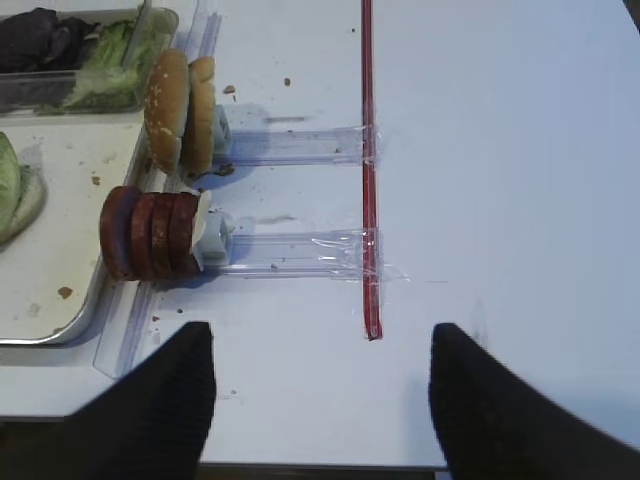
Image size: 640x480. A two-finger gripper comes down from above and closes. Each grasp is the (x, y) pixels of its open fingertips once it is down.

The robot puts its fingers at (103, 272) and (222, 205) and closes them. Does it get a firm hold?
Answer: Yes

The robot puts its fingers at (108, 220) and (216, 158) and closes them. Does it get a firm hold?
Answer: No

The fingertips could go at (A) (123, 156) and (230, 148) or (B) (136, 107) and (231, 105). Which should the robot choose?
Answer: B

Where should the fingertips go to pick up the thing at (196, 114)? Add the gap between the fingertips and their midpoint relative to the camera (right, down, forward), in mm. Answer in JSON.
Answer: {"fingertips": [[133, 110], [234, 104]], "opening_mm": 76, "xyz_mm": [-104, -87, 365]}

